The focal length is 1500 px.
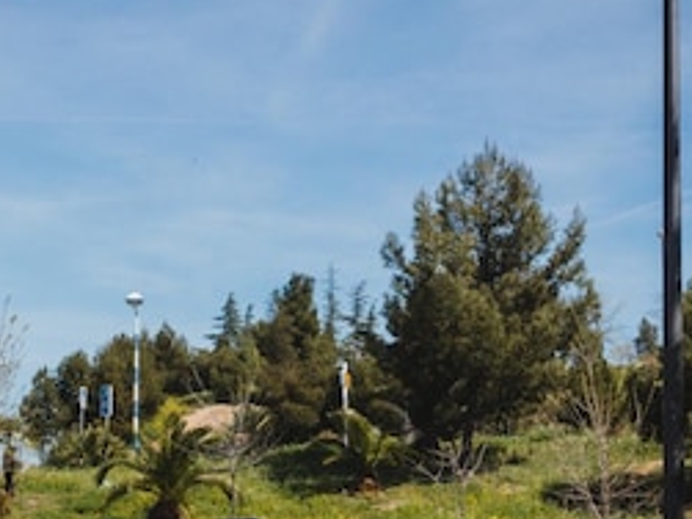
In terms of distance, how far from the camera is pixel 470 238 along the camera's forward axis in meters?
47.6

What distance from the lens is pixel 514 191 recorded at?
49.2m

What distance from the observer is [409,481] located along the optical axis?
42609mm

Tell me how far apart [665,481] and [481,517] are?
2250cm

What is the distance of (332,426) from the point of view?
50214 mm

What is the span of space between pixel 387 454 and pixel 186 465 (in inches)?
345

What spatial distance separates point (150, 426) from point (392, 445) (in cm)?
866

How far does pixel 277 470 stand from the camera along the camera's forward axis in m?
45.0

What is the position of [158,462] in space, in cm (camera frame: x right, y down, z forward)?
(-400, 433, 3170)

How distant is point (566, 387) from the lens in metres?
45.8

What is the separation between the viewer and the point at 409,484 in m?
41.9

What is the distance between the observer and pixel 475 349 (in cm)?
4356

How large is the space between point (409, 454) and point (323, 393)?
1060 centimetres

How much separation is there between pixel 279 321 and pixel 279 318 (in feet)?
1.51

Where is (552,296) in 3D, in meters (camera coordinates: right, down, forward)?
(6.50, 1.21, 48.48)

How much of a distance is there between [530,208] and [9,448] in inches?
801

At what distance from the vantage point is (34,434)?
66233 mm

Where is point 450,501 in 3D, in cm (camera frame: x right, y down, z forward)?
(261, 606, 3780)
